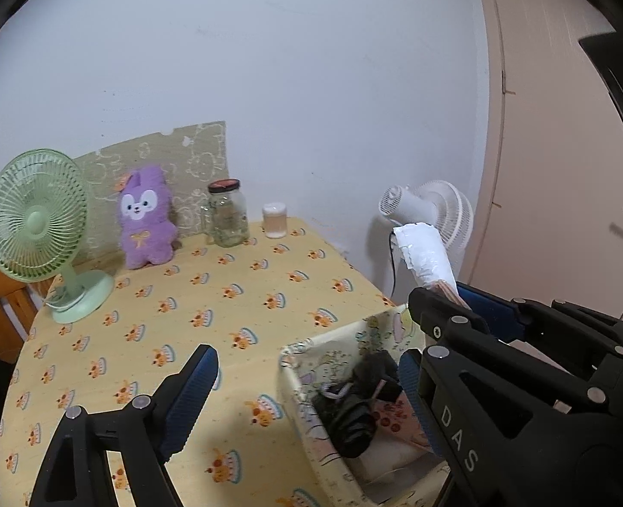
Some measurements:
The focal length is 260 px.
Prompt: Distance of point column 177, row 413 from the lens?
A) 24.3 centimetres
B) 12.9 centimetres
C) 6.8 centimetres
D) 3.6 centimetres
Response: C

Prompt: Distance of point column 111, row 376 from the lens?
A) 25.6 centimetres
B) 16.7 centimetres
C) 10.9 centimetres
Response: A

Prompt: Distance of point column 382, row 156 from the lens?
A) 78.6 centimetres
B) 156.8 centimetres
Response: A

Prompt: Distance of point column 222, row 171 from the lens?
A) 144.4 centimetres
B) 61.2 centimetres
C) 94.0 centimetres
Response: B

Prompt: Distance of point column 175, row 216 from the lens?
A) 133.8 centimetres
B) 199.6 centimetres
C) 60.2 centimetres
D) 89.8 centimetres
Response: C

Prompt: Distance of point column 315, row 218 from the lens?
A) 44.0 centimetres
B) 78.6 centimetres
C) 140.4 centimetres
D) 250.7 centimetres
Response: B

